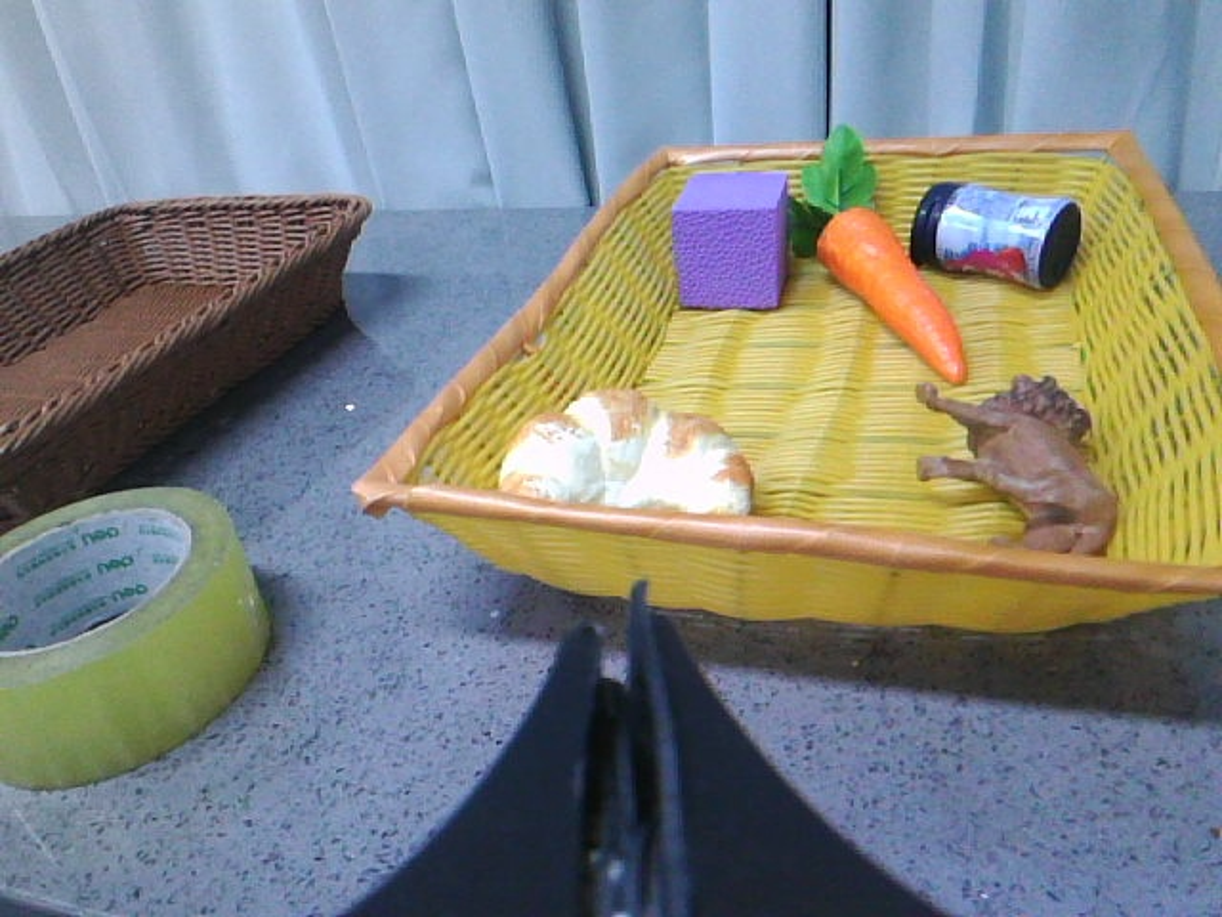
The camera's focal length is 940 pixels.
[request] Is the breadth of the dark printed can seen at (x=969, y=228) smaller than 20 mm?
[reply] no
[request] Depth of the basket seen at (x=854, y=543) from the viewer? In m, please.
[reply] about 0.277 m
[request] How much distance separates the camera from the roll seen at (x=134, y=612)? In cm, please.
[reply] about 32.1 cm
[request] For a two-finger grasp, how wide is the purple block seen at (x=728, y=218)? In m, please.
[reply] about 0.062 m
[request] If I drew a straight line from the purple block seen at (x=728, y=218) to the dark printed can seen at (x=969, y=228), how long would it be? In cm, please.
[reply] about 13.4 cm
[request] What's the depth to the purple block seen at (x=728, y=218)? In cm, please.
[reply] about 51.6 cm
